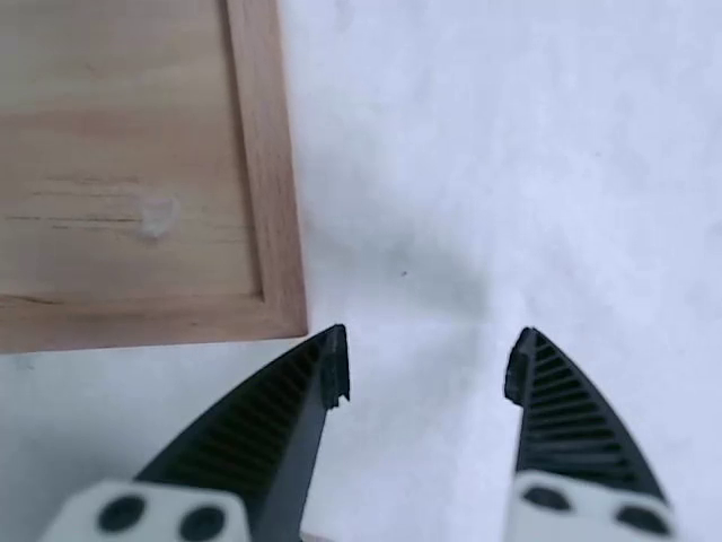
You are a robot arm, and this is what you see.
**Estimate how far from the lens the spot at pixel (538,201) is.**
13.4 centimetres

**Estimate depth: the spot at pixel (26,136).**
12.8 centimetres

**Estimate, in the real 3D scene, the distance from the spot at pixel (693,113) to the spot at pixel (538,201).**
4.3 centimetres

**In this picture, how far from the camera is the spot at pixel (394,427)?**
15.8 centimetres

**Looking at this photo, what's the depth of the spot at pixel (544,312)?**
14.6 centimetres

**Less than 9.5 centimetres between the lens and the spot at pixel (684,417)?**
no

